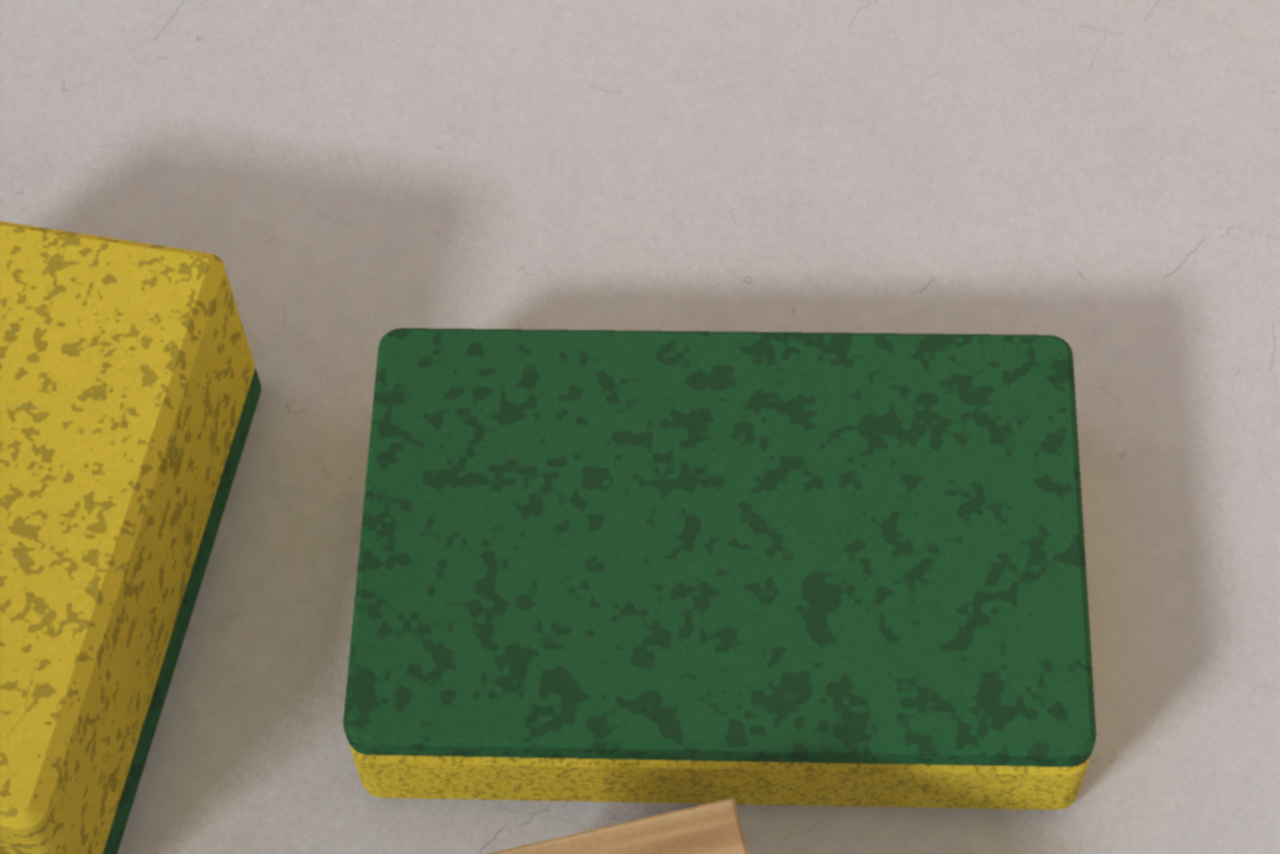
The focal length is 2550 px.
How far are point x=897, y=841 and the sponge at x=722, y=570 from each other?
Just about 4.9 cm.
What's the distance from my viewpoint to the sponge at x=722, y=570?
The sponge at x=722, y=570 sits about 38.2 cm away.
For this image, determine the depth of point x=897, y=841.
38.6 cm or so.
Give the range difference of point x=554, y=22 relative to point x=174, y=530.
Looks like 7.4 cm.
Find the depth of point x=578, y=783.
Its depth is about 38.2 cm.
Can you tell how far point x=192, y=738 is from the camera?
About 39.8 cm from the camera.
